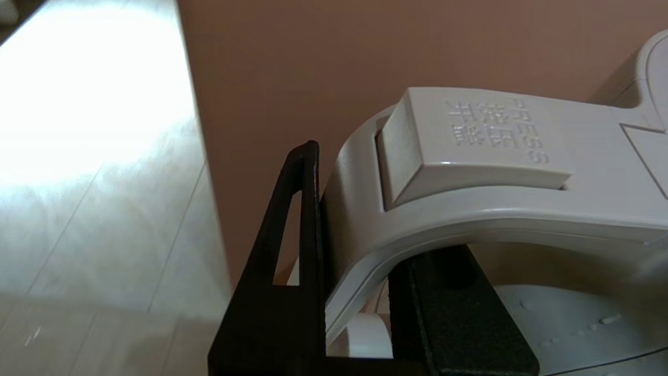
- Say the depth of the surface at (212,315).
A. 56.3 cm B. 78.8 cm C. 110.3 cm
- C. 110.3 cm
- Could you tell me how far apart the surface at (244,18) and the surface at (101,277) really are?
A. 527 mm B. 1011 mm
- B. 1011 mm
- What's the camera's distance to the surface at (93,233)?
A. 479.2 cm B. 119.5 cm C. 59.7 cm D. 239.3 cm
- B. 119.5 cm
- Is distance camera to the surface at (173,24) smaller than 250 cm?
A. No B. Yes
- B. Yes
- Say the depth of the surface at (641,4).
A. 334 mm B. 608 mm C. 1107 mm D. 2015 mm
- A. 334 mm
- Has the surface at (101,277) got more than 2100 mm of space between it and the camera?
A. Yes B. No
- B. No
